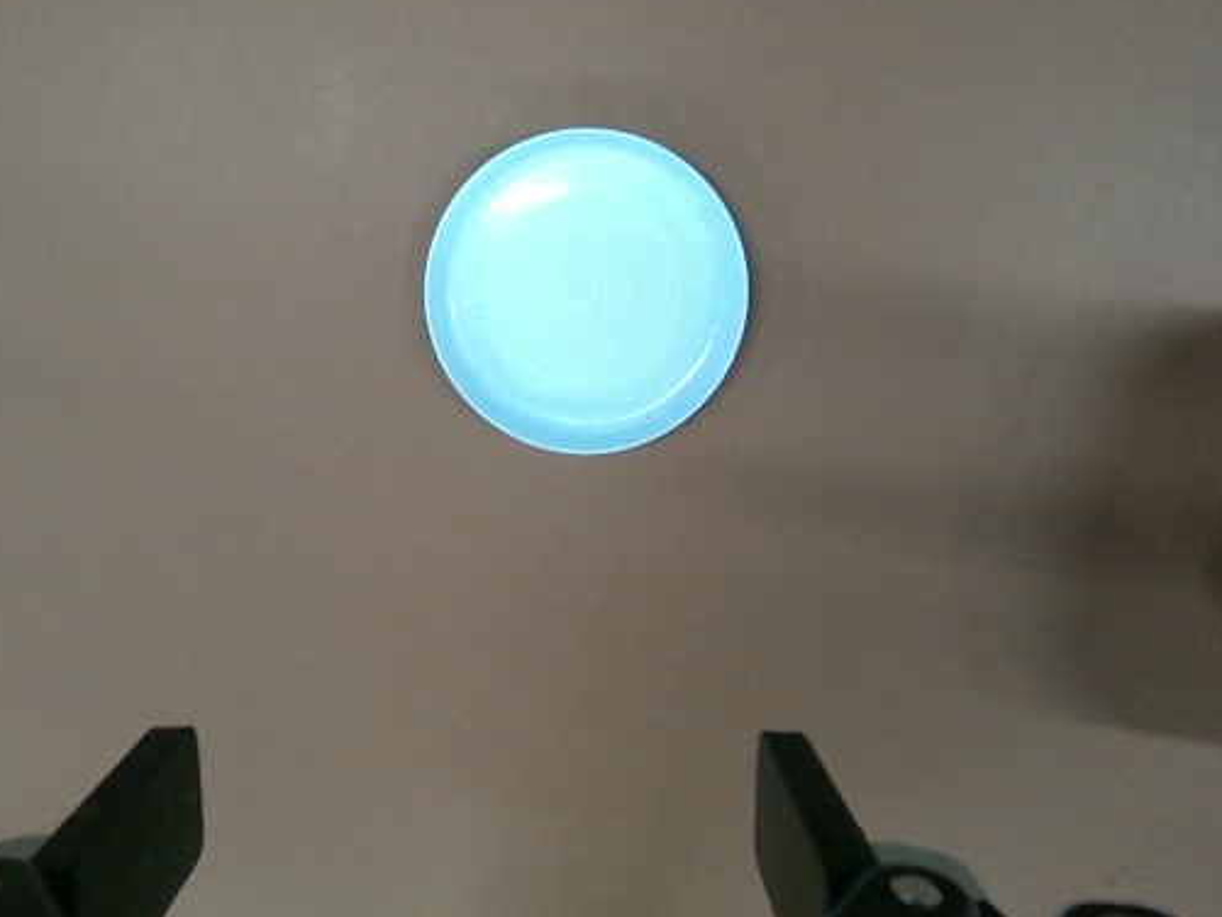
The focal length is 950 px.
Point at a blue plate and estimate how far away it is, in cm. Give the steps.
Position in the image: (589, 286)
Opposite edges: (513, 438), (660, 145)
Size in pixels = sqrt((660 - 513)**2 + (438 - 145)**2) = 328 px
Actual size ~ 18.9 cm
Distance = focal length * actual size / size in pixels = 950 * 18.9 / 328 = 54.7 cm
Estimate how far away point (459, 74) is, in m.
0.545
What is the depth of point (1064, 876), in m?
0.603
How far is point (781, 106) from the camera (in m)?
0.528
